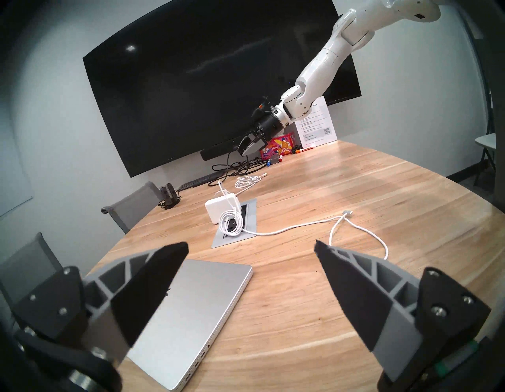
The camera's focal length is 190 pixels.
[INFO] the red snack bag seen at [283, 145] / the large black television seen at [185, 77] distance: 72 cm
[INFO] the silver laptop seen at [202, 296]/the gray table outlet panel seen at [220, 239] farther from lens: the gray table outlet panel
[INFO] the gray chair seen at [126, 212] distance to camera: 98 cm
